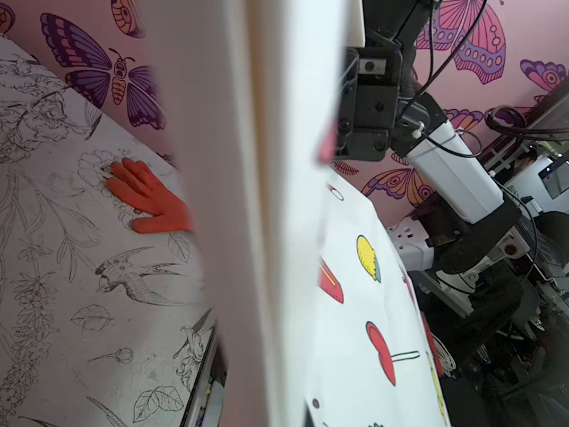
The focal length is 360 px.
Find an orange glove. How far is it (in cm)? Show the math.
Position in the image: (136, 186)
Edge pixels: (110, 167), (174, 231)
Size in pixels = √((174 - 110)² + (231 - 167)²) = 91 px
True size ≈ 15.0 cm
Distance from the camera = focal length × true size / size in pixels = 360 × 15.0 / 91 = 59.3 cm
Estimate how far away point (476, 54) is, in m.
0.628
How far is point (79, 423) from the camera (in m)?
0.368
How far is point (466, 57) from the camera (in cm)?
63.2
